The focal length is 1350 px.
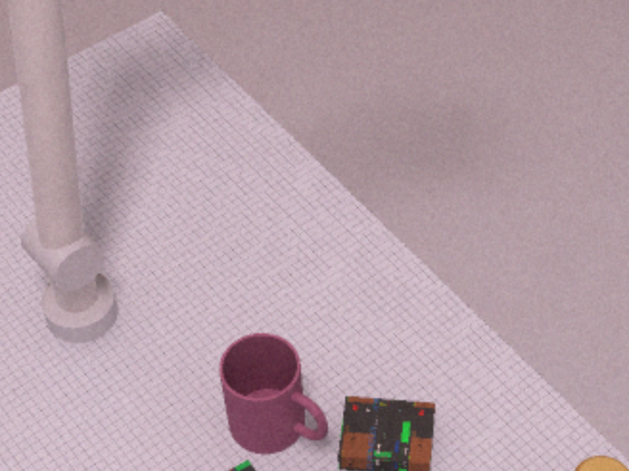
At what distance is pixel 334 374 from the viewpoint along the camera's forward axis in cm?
135.7

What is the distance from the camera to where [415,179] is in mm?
2577

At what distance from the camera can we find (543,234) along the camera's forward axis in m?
2.480

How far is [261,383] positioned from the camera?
133.7 cm

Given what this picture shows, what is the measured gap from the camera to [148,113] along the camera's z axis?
5.223 feet

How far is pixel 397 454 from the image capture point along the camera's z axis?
1266 mm

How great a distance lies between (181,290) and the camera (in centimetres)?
143.1

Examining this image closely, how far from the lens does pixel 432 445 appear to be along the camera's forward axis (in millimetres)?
1301
